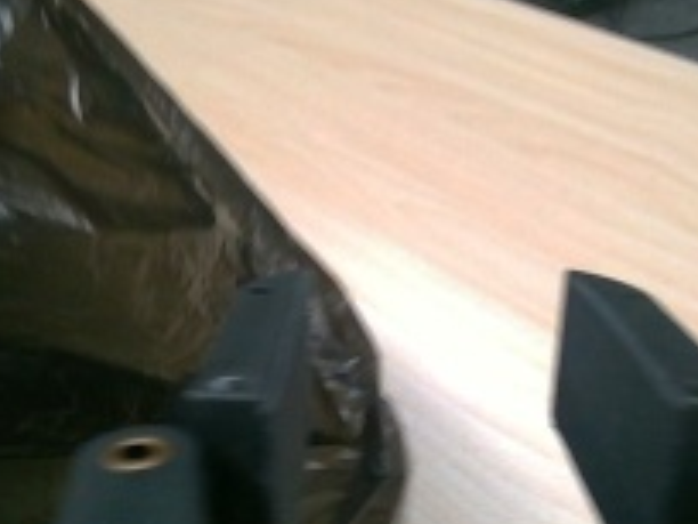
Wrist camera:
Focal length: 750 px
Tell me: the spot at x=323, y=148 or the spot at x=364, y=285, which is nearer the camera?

The spot at x=364, y=285 is in front.

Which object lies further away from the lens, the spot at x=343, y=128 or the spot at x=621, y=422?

The spot at x=343, y=128, by depth.

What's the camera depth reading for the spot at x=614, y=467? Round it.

I'd say 8 cm.

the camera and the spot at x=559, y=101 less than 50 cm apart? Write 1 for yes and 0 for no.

1

